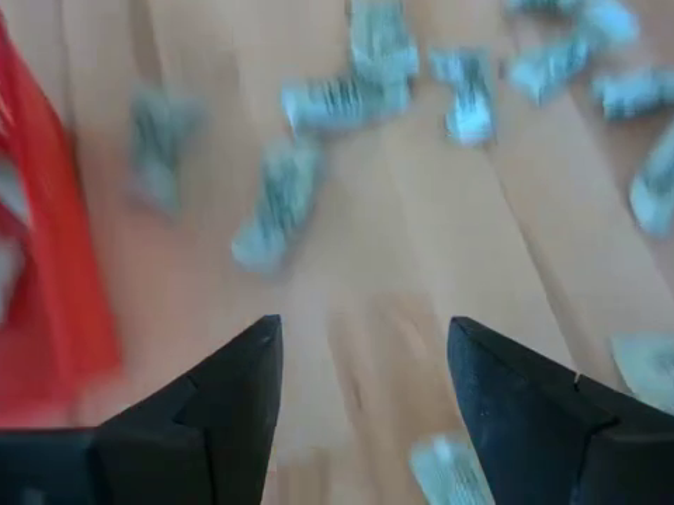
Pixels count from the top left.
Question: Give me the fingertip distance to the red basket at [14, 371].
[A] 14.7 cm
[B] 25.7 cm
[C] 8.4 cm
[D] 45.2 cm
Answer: A

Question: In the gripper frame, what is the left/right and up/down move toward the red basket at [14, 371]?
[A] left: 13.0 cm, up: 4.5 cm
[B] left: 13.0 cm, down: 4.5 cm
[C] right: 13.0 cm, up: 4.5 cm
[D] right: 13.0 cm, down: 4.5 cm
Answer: B

